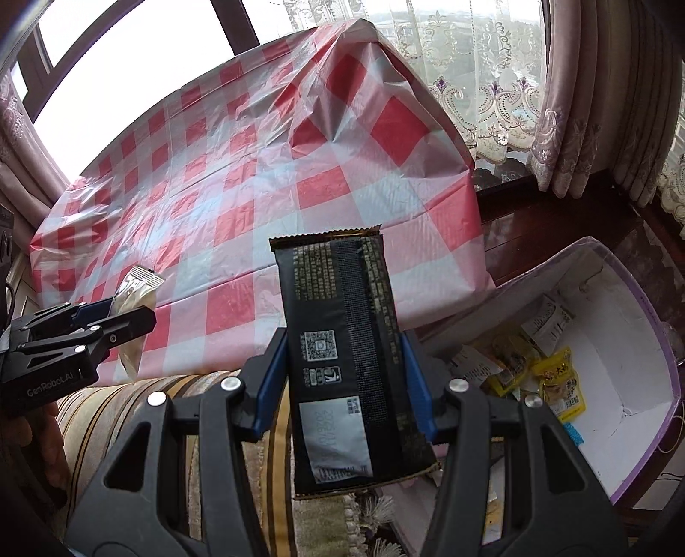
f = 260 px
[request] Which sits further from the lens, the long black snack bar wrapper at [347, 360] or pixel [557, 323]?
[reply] pixel [557, 323]
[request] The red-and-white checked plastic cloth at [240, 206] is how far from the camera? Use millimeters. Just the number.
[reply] 307
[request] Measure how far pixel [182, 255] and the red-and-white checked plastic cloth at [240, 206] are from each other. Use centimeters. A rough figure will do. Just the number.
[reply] 10
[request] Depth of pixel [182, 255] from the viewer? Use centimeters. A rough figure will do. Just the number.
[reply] 29
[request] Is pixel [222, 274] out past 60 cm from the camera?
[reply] No
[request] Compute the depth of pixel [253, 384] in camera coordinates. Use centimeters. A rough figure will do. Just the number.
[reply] 8
